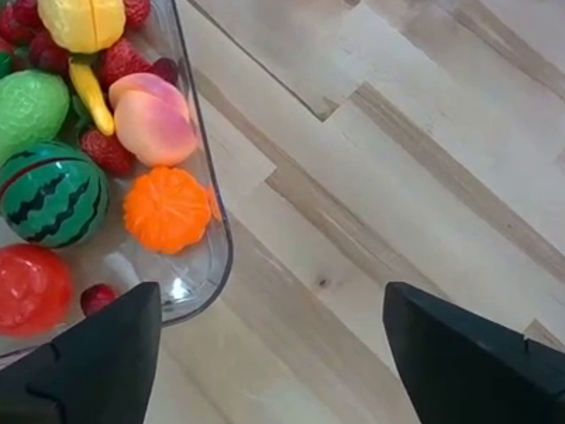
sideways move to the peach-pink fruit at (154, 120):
left by 2.5 in
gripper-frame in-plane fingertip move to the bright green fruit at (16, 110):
left by 5.6 in, up by 0.9 in
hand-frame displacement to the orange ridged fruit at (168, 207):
left by 2.1 in, down by 1.2 in, forward by 6.1 in
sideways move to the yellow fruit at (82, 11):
left by 4.0 in
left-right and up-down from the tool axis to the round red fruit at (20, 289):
left by 5.2 in, down by 2.6 in
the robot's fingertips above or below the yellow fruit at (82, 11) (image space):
below
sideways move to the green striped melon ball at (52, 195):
left by 4.4 in
